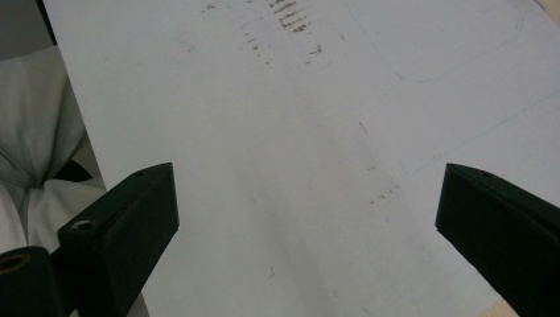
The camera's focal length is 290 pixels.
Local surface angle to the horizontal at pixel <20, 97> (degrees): 30
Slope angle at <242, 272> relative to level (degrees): 0
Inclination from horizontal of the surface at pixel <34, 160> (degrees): 57
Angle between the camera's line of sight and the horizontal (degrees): 72
